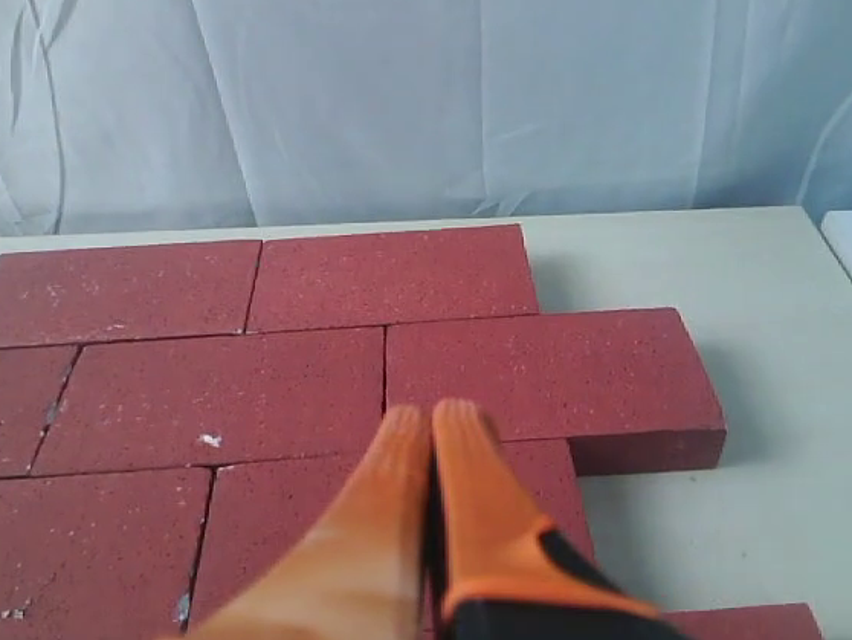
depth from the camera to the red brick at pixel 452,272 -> 643 mm
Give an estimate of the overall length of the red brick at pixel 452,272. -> 231 mm
